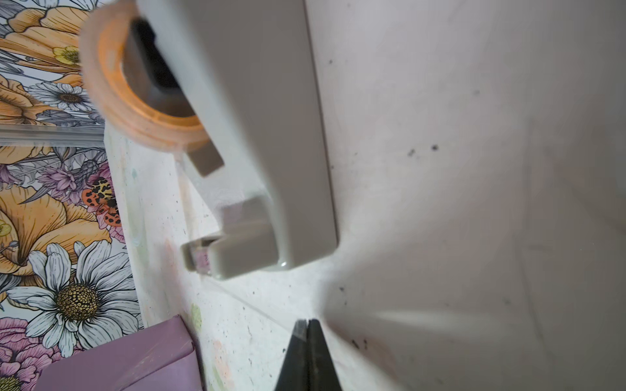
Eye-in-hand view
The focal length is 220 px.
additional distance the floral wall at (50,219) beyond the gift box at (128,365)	15 inches
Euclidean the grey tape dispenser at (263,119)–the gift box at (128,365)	12 inches
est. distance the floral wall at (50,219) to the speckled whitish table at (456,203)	37 inches
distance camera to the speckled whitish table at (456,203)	2 inches
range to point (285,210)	3 inches
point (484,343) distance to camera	2 inches
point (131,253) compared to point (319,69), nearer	point (319,69)
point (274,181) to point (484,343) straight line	3 inches
